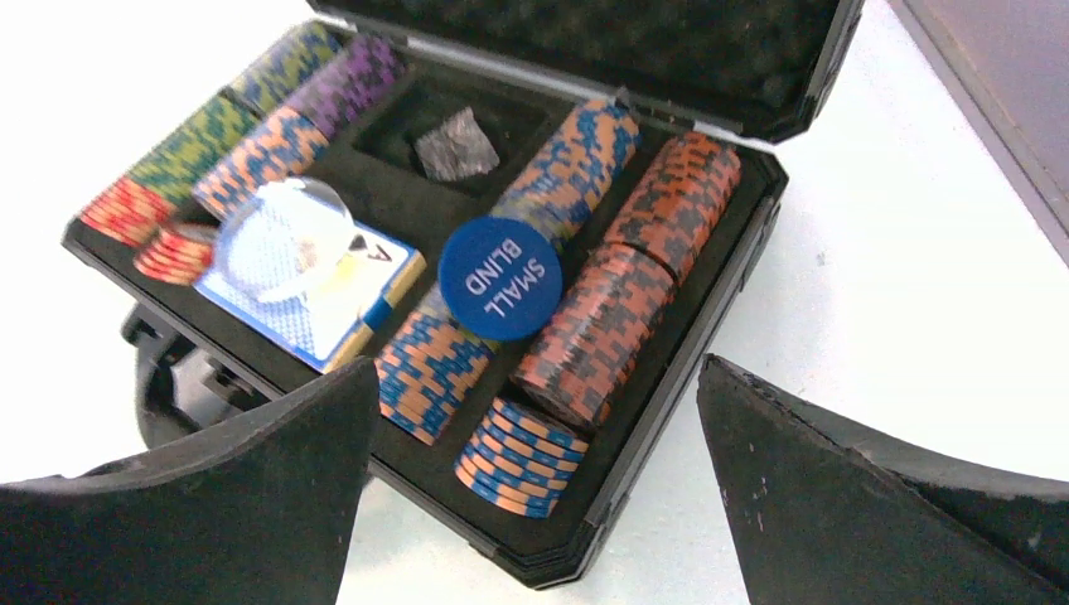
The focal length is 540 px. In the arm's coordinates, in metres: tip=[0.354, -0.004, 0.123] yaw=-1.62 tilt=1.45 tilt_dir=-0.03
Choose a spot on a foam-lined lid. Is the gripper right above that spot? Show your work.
Foam-lined lid: pixel (721, 62)
Going straight down, the gripper lands at: (560, 426)
Gap right in the picture ≈ 0.083 m
Gap up in the picture ≈ 0.166 m
Picture right, in the arm's axes = (cos(yaw), sin(yaw)) = (cos(-1.62), sin(-1.62)) = (-0.049, -0.999)
Picture up, in the arm's axes = (-sin(yaw), cos(yaw)) = (0.999, -0.049)
Move = gap right × picture right + gap up × picture up = 0.083 × (-0.049, -0.999) + 0.166 × (0.999, -0.049) = (0.162, -0.091) m
Goal = tip + move = (0.354, -0.004) + (0.162, -0.091) = (0.516, -0.095) m
Length of the move = √(0.162² + (-0.091)²) = 0.186 m
Lined up (within 0.02 m)? 0.186 ≥ 0.02, so no
